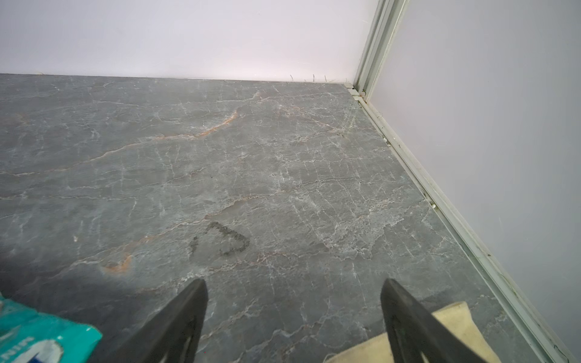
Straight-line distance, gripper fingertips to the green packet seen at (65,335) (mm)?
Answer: The green packet seen at (65,335) is 118 mm away.
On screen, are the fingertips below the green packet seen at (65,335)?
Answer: No.
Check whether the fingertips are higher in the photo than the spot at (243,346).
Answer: Yes.
